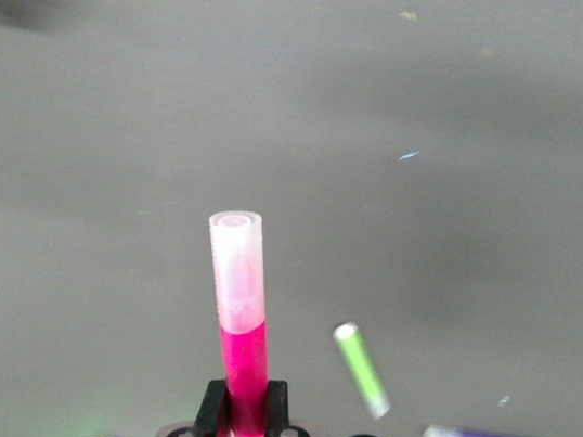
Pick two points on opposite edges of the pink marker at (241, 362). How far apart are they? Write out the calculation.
Physical span: about 1.4 cm
Edge pixels: (223, 363), (266, 361)
Span in pixels = sqrt((266 - 223)^2 + (363 - 361)^2) = 43 px
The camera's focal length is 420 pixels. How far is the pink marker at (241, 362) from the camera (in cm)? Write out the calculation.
Distance = focal length * physical span / span in pixels = 420 * 1.4 / 43 = 13.7 cm
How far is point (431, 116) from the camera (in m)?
0.282
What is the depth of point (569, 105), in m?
0.266
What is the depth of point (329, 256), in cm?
35.9
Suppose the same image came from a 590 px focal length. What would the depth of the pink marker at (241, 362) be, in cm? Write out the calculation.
Distance = focal length * physical span / span in pixels = 590 * 1.4 / 43 = 19.2 cm
